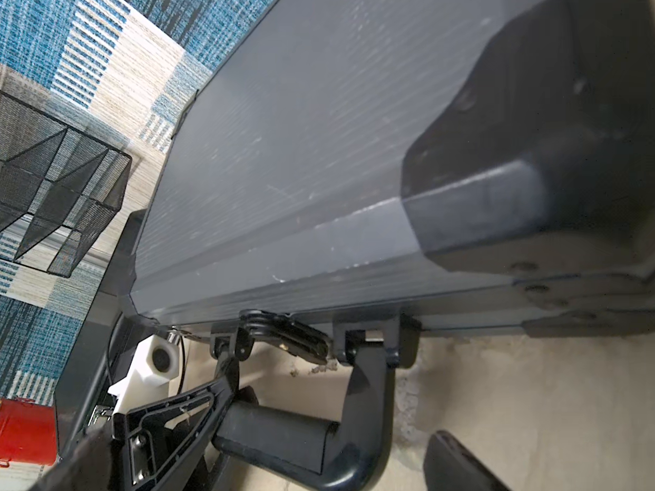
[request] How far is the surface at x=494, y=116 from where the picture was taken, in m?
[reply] About 0.074 m from the camera.
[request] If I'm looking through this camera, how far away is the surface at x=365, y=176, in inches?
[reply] The depth is 4.0 in.
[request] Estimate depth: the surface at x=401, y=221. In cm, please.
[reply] That's 8.9 cm.
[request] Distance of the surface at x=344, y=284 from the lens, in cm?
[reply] 11.3 cm, roughly.
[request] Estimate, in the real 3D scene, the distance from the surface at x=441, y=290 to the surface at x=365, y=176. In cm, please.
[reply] About 3.6 cm, straight-line.
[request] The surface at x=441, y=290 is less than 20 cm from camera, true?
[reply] Yes
